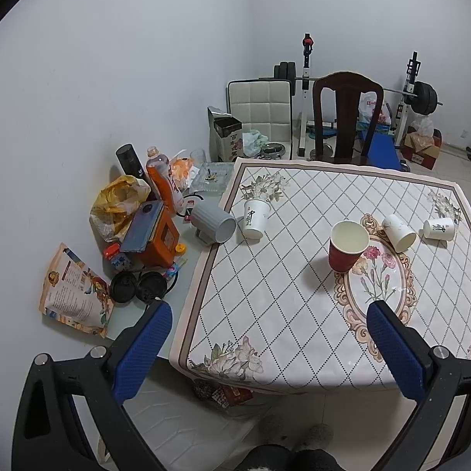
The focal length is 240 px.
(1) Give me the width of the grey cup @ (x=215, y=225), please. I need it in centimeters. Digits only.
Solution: 12.3
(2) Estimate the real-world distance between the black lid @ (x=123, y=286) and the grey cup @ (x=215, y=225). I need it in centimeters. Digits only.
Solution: 30.7
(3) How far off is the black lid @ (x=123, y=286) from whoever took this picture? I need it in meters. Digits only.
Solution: 0.538
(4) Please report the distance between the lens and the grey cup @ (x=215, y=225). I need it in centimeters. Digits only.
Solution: 57.3
